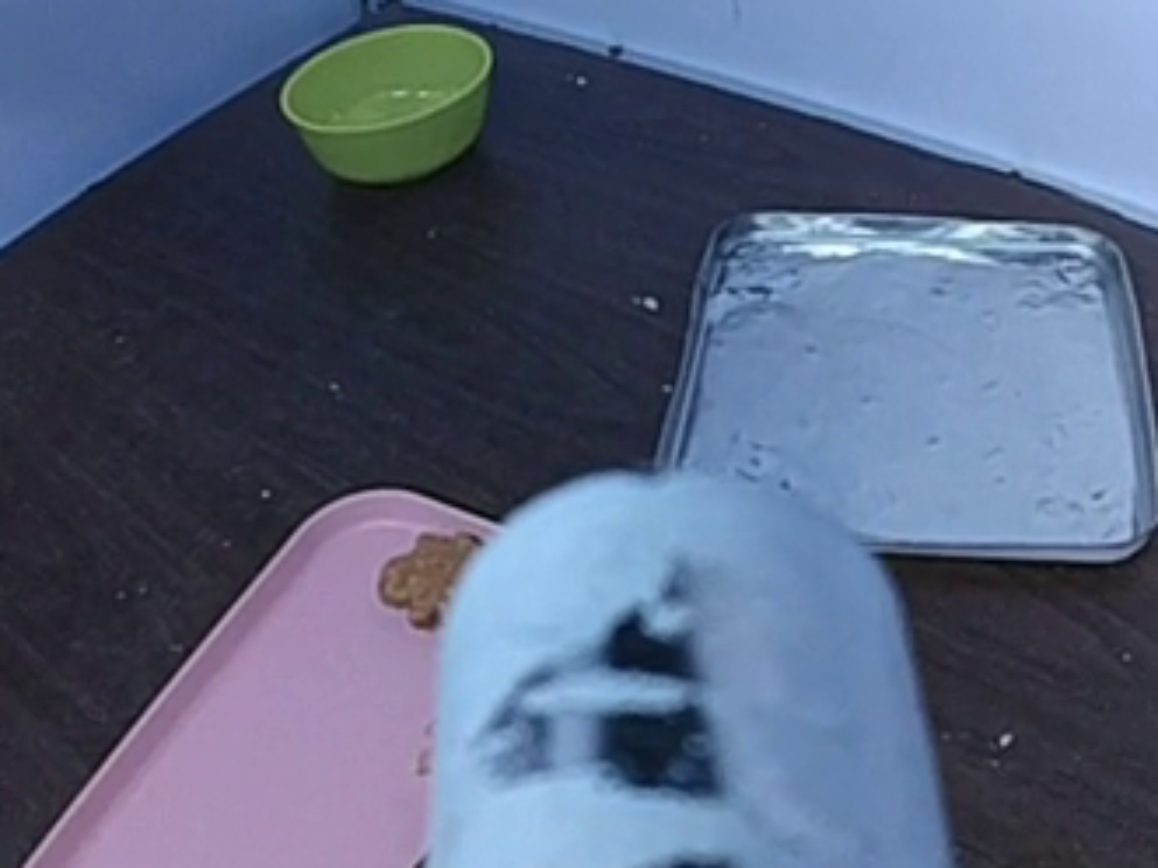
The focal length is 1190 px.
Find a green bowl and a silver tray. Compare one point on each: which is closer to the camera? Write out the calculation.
Green bowl: pixel (404, 127), depth ~ 55.8 cm
Silver tray: pixel (935, 379), depth ~ 47.2 cm
Depths: 47.2 < 55.8
Closer to the camera: silver tray
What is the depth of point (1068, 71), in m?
0.56
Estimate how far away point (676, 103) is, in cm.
65.0
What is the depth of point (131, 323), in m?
0.54
